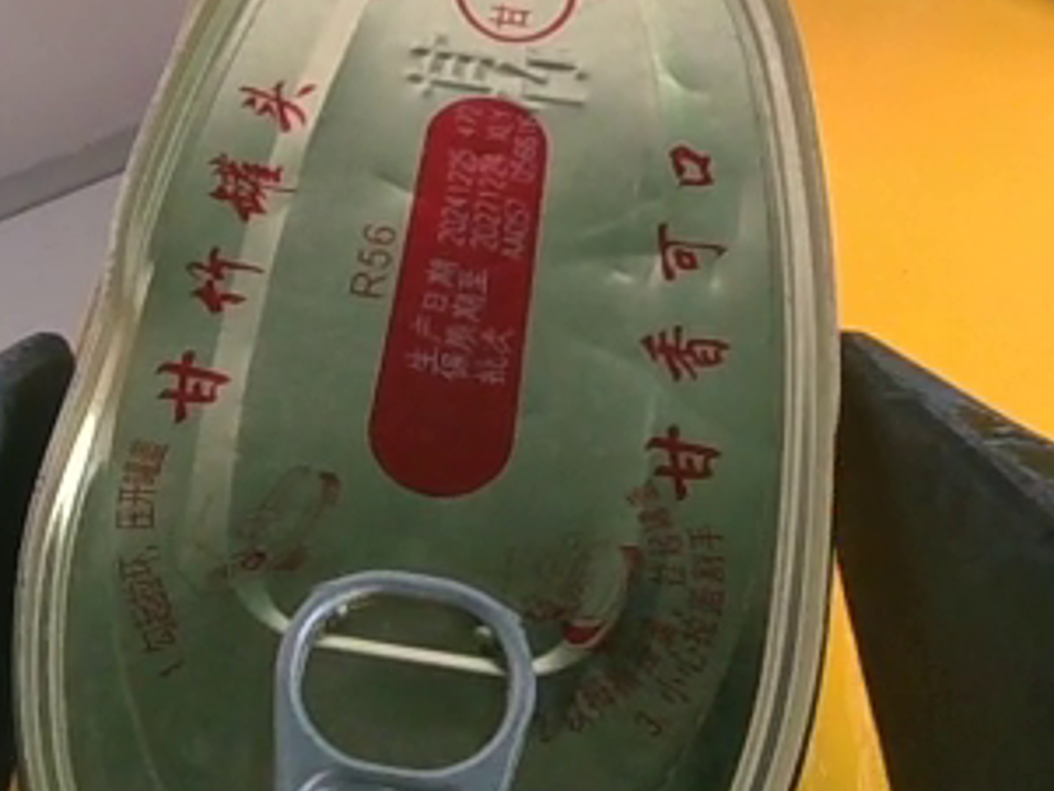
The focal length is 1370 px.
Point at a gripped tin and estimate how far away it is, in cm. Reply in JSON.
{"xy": [425, 593], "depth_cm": 11.7}
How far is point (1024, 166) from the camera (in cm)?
20.8
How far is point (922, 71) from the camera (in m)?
0.221
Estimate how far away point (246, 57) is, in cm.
15.5
